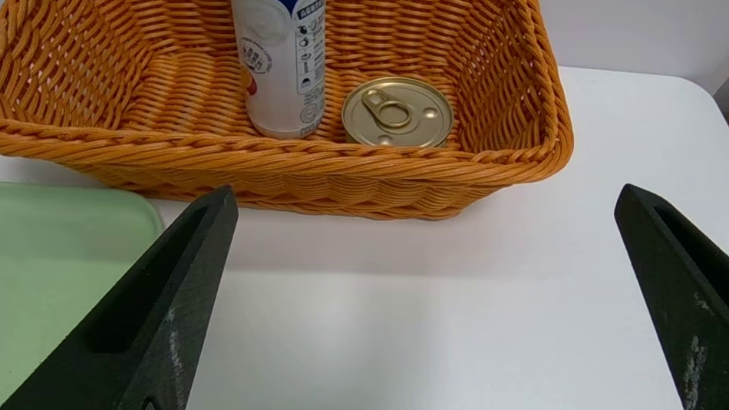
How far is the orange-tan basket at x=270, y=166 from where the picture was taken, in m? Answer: Roughly 0.228 m from the viewpoint.
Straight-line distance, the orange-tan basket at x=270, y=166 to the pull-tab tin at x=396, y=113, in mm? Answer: Estimated: 110 mm.
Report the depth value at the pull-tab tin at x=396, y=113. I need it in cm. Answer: Looks like 31.0 cm.
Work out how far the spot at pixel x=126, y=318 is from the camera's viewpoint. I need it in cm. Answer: 8.4 cm or so.
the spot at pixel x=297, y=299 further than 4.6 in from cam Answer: Yes.
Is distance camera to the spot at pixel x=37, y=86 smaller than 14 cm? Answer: No.
